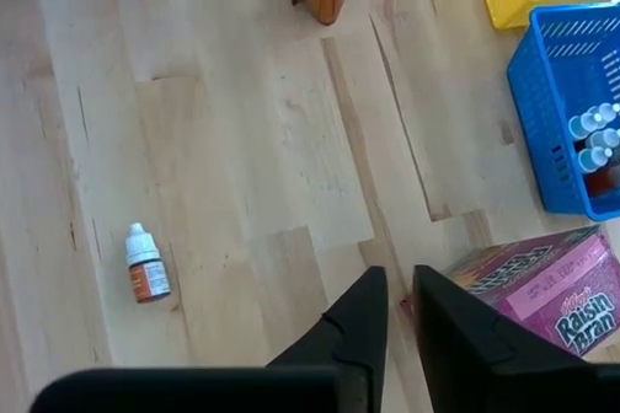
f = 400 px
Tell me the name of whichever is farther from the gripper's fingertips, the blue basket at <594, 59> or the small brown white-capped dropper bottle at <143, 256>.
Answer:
blue basket
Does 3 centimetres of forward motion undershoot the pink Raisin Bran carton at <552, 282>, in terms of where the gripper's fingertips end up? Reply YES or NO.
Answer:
YES
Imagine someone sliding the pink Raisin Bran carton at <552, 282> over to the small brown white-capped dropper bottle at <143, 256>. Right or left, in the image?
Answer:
left
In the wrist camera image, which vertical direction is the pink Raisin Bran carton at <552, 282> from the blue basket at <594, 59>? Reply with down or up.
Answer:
down
